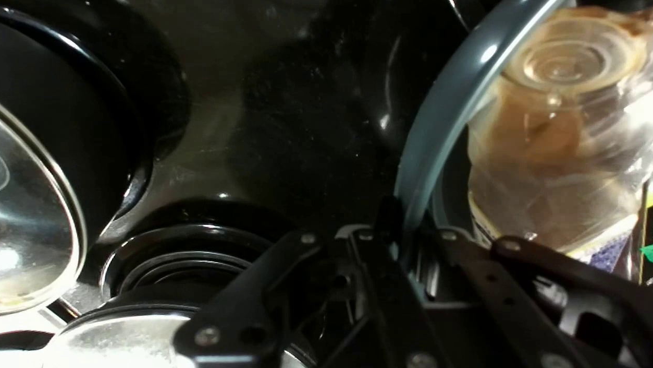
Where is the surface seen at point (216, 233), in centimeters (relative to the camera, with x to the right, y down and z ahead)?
(-10.0, 4.5, 34.6)

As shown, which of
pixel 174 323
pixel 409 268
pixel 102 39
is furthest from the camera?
pixel 174 323

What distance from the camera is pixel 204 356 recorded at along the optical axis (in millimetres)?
79

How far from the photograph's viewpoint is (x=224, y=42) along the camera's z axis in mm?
265

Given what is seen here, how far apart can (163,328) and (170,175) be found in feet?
0.403

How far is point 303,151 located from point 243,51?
3.41 inches

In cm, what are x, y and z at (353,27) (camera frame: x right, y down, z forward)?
(1.8, -10.6, 25.9)

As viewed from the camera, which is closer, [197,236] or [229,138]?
[229,138]

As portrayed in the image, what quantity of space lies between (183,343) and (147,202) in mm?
289

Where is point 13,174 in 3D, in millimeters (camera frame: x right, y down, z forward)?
(-163, -5, 201)

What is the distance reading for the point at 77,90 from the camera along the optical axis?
0.248m

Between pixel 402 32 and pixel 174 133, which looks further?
pixel 174 133

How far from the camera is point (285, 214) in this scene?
1.123ft

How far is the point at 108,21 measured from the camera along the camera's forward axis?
26.0 cm

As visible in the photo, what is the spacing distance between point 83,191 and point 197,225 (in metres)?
0.125

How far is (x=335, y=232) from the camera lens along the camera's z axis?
351 millimetres

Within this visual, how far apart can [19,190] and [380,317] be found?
21.8 centimetres

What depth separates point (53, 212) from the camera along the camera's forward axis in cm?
22.3

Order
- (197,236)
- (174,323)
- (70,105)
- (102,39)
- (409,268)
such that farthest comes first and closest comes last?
(197,236) → (174,323) → (102,39) → (70,105) → (409,268)

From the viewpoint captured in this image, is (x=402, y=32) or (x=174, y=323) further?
(x=174, y=323)

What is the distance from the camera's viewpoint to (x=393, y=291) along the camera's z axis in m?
0.093

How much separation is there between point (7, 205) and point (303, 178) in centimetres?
19.2

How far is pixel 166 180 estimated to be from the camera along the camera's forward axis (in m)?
0.327
